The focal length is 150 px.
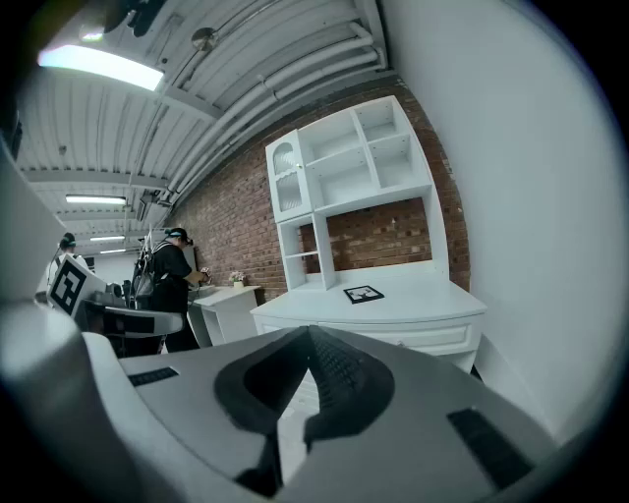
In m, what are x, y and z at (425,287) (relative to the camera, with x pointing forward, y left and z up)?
(0.606, -0.550, -0.159)

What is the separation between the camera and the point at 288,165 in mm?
952

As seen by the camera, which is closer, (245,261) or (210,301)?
(210,301)

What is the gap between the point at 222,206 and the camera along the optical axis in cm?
178.8

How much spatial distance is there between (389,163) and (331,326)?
107.3cm

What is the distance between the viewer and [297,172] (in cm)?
91.0

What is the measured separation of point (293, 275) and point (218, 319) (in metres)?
0.74

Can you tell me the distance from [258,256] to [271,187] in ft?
2.59

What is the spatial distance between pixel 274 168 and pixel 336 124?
0.56m

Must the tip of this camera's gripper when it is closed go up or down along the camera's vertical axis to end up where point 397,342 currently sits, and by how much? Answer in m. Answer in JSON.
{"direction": "down", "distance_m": 0.247}

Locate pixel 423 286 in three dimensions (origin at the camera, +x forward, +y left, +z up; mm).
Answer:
(624, -552, -157)

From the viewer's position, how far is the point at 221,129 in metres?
1.27

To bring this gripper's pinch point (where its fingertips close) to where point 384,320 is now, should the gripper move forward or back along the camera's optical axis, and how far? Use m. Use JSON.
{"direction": "forward", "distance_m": 0.332}

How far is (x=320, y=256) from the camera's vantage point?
2.974ft

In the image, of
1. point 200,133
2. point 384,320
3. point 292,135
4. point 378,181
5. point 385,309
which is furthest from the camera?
point 200,133

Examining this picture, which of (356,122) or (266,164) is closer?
(356,122)

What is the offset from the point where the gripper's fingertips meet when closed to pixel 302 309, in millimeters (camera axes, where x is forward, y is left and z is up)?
(552, 33, -202)

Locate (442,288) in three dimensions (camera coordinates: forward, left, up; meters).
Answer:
(0.534, -0.594, -0.153)

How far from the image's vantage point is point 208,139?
129.3cm

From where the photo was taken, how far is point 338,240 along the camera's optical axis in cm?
116.4

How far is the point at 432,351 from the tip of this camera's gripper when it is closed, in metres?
0.56

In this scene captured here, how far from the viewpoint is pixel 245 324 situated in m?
1.28

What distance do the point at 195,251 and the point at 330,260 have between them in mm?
2469

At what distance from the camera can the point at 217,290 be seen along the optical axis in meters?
1.54

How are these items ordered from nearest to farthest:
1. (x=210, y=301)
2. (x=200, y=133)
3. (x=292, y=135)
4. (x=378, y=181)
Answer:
(x=378, y=181) → (x=292, y=135) → (x=210, y=301) → (x=200, y=133)

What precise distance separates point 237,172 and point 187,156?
0.85m
